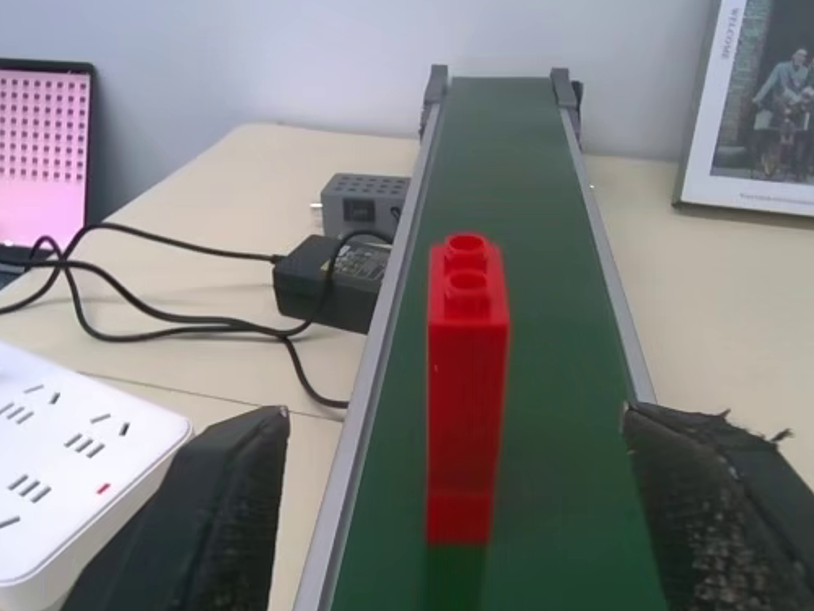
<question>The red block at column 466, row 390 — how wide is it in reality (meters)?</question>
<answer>About 0.016 m.</answer>
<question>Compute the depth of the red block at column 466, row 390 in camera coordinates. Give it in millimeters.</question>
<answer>About 132 mm from the camera.</answer>
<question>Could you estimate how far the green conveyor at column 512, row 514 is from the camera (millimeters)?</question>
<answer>Somewhere near 168 mm.</answer>
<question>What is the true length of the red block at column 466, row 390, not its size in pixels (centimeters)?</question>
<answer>I'd put the red block at column 466, row 390 at 7.5 cm.</answer>
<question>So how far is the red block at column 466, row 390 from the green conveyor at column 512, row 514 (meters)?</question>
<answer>It's about 0.051 m.</answer>
